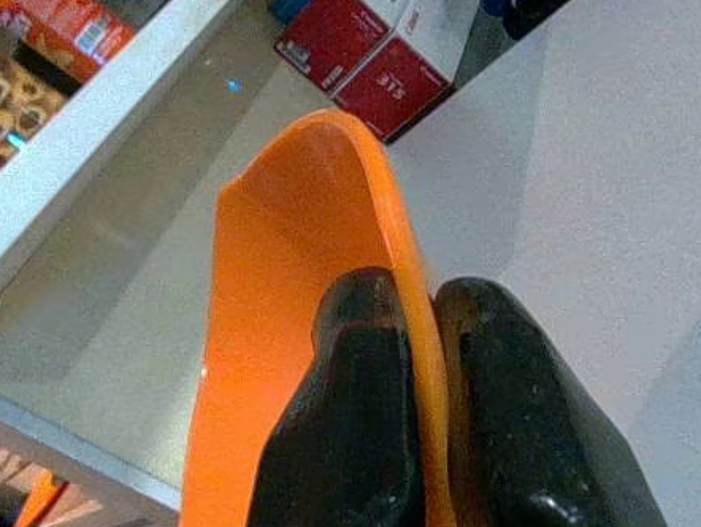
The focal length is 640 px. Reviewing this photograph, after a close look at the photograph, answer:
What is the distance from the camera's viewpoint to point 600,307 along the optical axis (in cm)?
35.0

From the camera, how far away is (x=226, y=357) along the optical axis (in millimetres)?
213

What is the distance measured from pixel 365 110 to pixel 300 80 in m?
0.10

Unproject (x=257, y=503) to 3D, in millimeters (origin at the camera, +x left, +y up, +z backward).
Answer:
(9, -24, -66)

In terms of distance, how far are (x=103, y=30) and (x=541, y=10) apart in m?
0.49

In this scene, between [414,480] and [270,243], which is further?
[270,243]

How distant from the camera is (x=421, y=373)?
75 millimetres

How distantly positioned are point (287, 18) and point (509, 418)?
0.87 m

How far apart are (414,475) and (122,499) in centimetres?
59.2

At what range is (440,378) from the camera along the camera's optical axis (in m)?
0.07

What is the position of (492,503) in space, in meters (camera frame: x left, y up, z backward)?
(-0.013, -0.023, -0.061)

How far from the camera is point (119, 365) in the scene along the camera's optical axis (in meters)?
0.60

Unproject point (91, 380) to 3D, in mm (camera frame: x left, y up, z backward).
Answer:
(228, -102, -580)

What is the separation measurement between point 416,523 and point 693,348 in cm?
26.9

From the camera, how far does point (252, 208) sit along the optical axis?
18.7 centimetres

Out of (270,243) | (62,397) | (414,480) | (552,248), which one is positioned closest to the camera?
(414,480)

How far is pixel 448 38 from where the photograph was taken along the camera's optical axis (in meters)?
0.88

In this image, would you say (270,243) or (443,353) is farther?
(270,243)

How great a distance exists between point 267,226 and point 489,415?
0.436 ft

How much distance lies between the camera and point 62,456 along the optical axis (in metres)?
0.55

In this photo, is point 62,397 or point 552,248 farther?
point 62,397

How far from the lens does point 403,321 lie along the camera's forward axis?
0.259ft

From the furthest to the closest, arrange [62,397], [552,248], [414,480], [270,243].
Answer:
[62,397]
[552,248]
[270,243]
[414,480]
